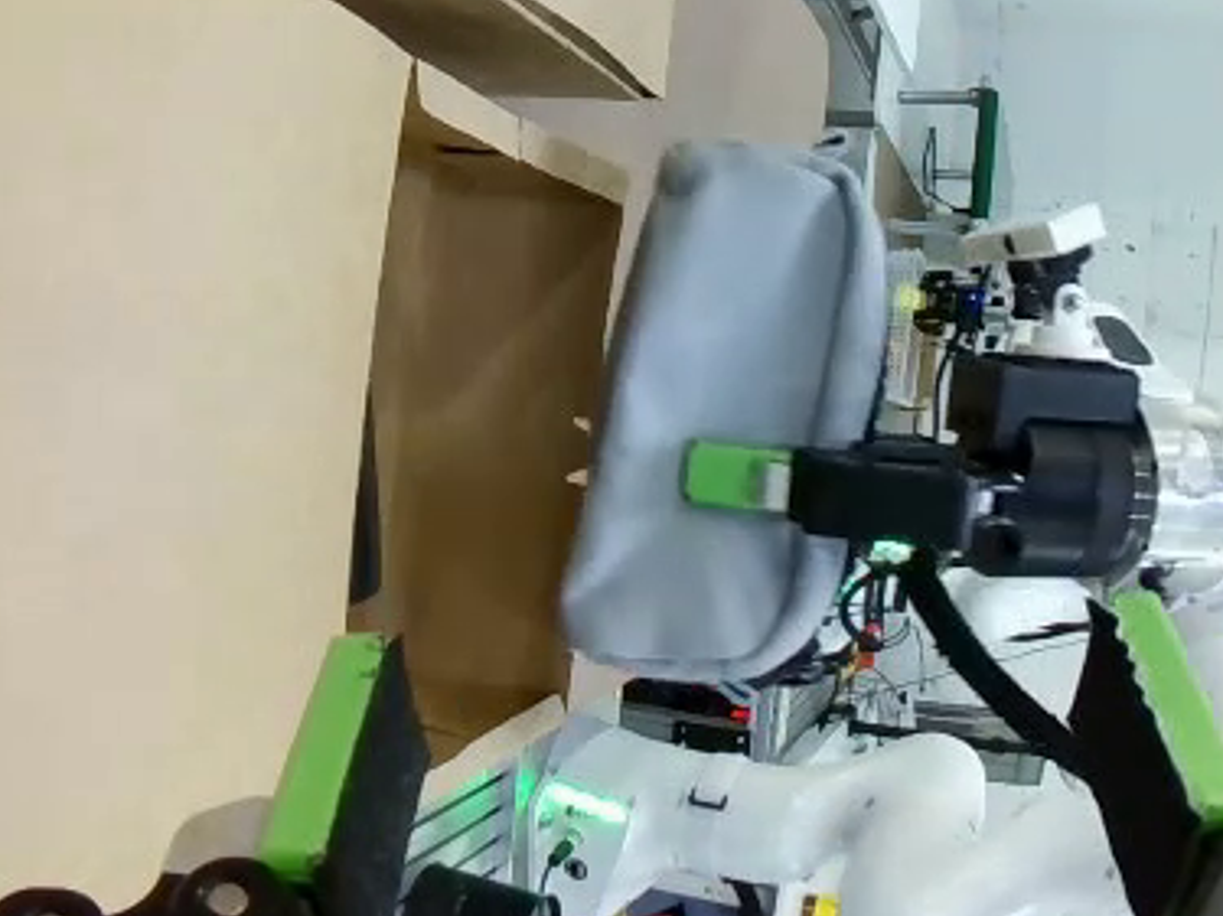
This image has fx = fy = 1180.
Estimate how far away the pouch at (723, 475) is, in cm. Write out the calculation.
Physical size ~ 19.7 cm
Opposite edges: (683, 680), (789, 149)
Apparent size = sqrt((789 - 683)**2 + (680 - 149)**2) = 541 px
Distance = focal length * physical size / apparent size = 1180 * 19.7 / 541 = 43.0 cm
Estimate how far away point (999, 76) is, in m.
3.48
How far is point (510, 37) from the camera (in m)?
0.43
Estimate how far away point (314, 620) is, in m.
0.31
